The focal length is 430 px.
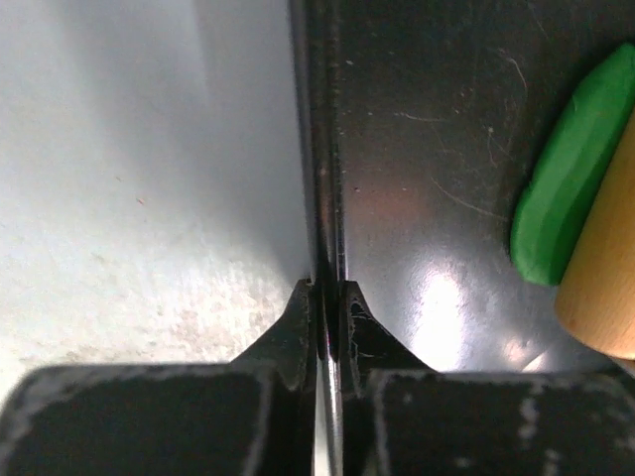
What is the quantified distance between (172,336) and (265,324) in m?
0.032

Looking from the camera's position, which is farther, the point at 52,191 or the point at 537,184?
the point at 537,184

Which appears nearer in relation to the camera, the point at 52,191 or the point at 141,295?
the point at 52,191

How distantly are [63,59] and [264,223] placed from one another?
6.5 centimetres

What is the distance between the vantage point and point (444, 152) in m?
0.137

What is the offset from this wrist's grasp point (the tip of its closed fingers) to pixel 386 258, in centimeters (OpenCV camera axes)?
(2.1, -1.1, 0.5)

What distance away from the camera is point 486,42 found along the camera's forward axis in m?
0.121

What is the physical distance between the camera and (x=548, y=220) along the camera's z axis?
15.5 centimetres

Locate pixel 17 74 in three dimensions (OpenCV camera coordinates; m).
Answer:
(-0.066, -0.036, 0.097)

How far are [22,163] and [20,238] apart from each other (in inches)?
0.87

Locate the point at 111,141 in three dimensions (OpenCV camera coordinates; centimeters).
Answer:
(-5.2, -2.4, 10.9)

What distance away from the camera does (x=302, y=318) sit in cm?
10.5

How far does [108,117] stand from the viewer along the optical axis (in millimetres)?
106

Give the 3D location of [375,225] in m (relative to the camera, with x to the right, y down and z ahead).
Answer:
(0.020, -0.004, 0.145)

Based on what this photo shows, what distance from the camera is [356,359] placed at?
8.2 cm

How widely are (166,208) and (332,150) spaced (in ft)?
0.166

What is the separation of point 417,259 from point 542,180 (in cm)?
5.2

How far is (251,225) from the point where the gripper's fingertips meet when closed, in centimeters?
3.7

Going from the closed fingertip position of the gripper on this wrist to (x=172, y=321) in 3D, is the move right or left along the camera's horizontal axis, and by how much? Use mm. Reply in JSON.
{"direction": "left", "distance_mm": 53}

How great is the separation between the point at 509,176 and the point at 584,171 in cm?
2.5

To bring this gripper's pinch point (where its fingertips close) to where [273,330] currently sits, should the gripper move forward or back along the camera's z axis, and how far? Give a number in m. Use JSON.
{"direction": "back", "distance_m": 0.051}

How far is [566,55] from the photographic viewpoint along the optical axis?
0.130m

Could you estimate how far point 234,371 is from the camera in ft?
0.124

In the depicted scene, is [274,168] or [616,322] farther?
[616,322]

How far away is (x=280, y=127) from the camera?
0.118 metres
